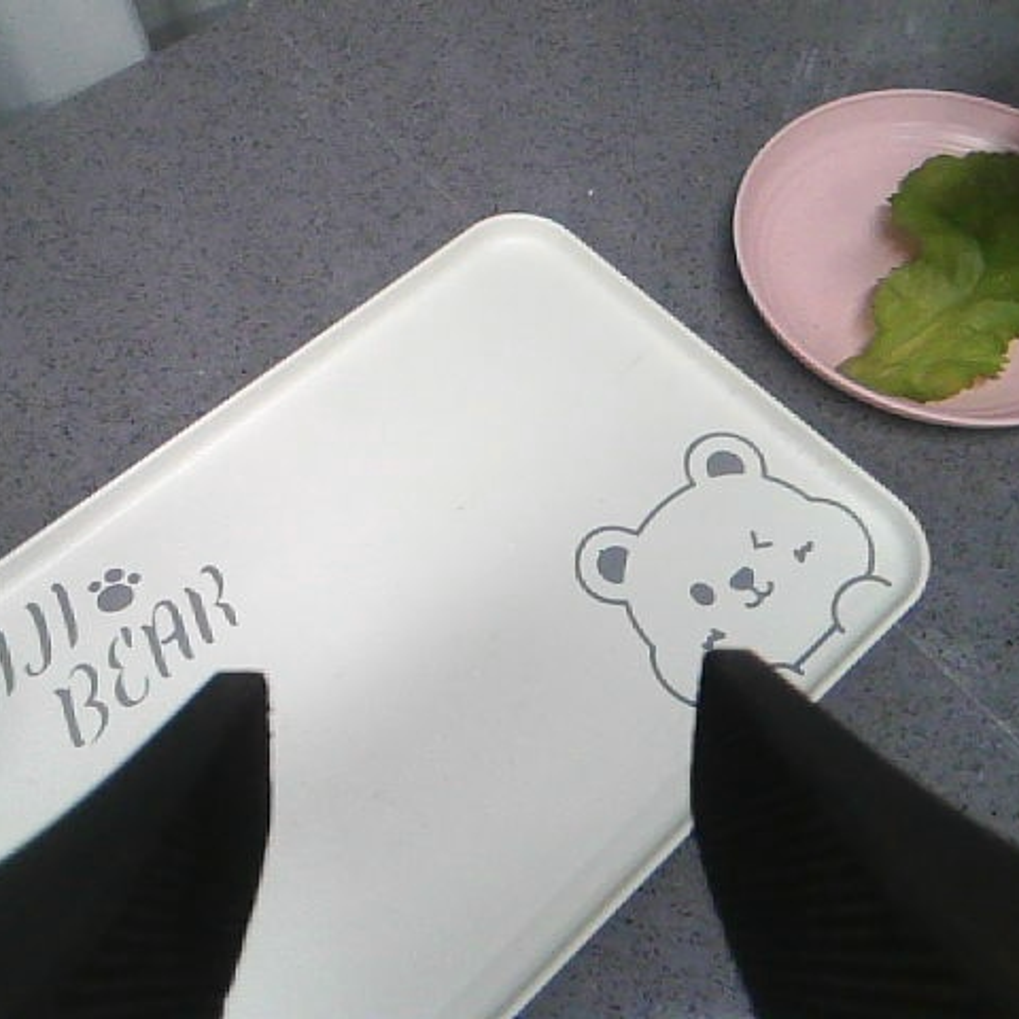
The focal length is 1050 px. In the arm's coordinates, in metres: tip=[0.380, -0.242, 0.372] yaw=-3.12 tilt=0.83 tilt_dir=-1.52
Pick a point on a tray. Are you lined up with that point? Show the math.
Tray: at (480, 525)
Where the gripper would land, going straight down: (475, 901)
Error right in the image ≈ 0.002 m
Error up in the image ≈ 0.146 m
Image right, in the arm's axes = (cos(yaw), sin(yaw)) = (cos(-3.12), sin(-3.12)) = (-1.000, -0.022)
Image up, in the arm's axes = (-sin(yaw), cos(yaw)) = (0.022, -1.000)
Move = error right × image right + error up × image up = 0.002 × (-1.000, -0.022) + 0.146 × (0.022, -1.000) = (0.001, -0.146) m
New position = tip + move = (0.380, -0.242) + (0.001, -0.146) = (0.381, -0.388) m
Distance to move = √(0.001² + (-0.146)²) = 0.146 m
Lined up (within 0.02 m)? 0.146 ≥ 0.02, so no
